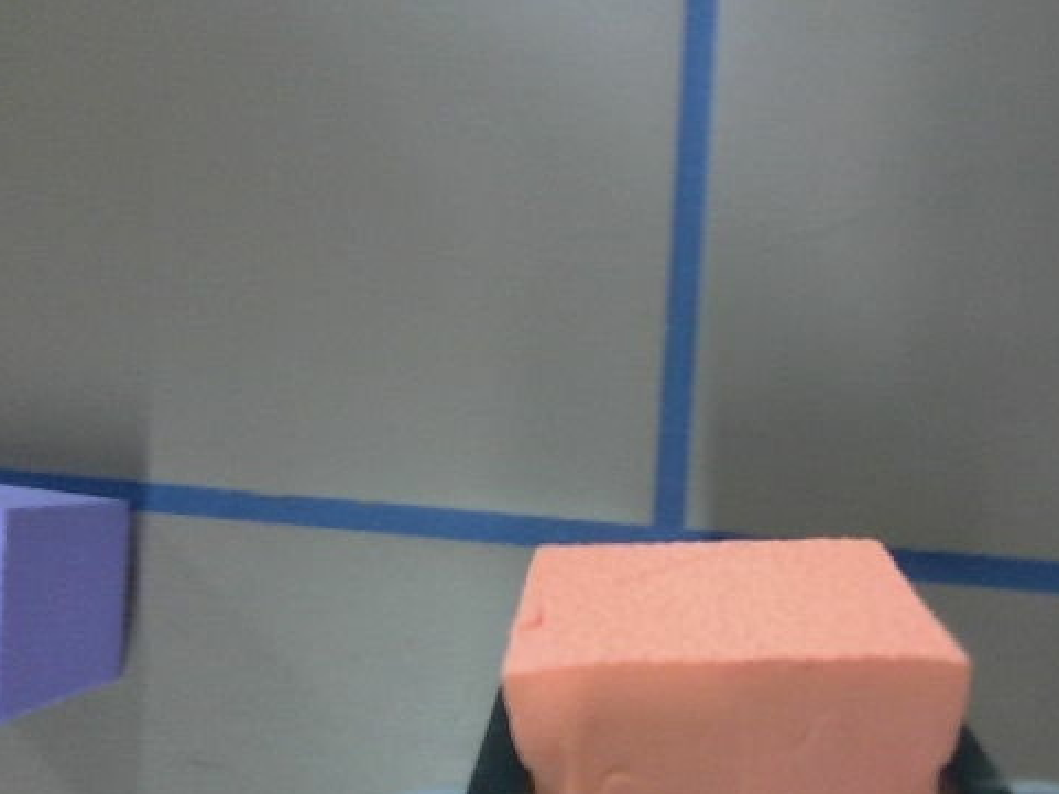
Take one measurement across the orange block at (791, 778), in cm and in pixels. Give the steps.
Real size ≈ 5.0 cm
Opposite edges: (533, 778), (936, 778)
Apparent size = 936 − 533 = 403 px
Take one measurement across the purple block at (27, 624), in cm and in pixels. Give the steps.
Real size ≈ 6.4 cm
Opposite edges: (27, 489), (27, 711)
Apparent size = 711 − 489 = 222 px
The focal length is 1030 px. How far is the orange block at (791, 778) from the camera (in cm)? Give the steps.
Depth = focal length × real size / apparent size = 1030 × 5.0 / 403 = 12.8 cm
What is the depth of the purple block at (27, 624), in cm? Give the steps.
Depth = focal length × real size / apparent size = 1030 × 6.4 / 222 = 29.7 cm
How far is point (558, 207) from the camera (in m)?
0.31
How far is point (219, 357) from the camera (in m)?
0.32
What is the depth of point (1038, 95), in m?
0.31
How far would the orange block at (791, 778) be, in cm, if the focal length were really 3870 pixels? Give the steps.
Depth = focal length × real size / apparent size = 3870 × 5.0 / 403 = 48.0 cm
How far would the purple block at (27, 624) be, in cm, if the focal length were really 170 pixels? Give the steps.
Depth = focal length × real size / apparent size = 170 × 6.4 / 222 = 4.9 cm
